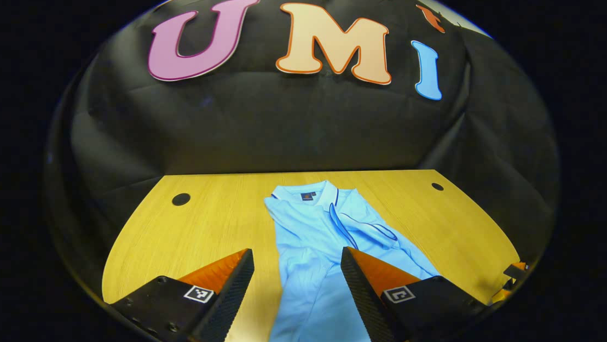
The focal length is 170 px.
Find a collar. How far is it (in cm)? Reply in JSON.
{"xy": [286, 192], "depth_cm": 45.5}
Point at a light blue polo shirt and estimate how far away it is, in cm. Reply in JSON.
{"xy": [325, 217], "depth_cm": 37.0}
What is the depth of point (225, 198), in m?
0.406
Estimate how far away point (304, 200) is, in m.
0.439
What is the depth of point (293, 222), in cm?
35.6
